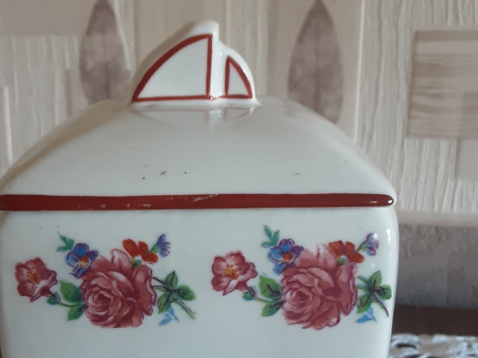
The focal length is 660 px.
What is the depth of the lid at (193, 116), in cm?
22.8
